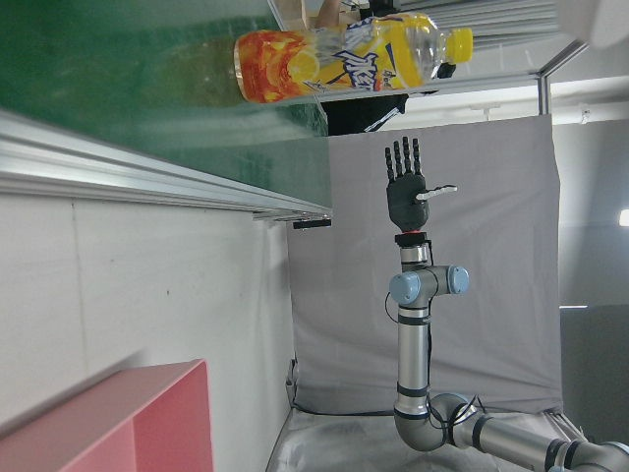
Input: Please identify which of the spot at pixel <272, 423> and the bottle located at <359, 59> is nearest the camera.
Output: The bottle located at <359, 59>
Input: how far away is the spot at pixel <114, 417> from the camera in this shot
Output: 39.1 cm
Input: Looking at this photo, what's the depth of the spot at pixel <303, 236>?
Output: 163.5 cm
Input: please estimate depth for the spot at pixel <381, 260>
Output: 160.3 cm
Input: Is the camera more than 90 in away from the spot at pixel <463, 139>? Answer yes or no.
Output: No
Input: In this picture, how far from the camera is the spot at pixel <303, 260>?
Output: 164.0 cm
